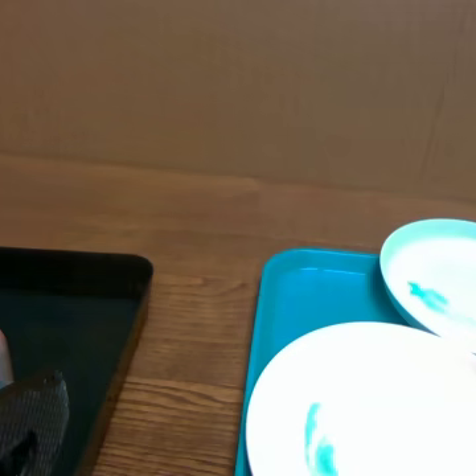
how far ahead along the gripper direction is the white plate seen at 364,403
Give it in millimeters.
139 mm.

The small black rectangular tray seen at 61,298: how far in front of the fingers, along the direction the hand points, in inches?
9.0 in.

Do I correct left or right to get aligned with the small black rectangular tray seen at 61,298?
Left.

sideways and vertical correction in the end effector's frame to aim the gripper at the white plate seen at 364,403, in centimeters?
5.9 cm to the right; 15.4 cm down.

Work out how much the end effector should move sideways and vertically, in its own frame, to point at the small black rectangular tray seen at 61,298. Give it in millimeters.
180 mm to the left; 129 mm down.

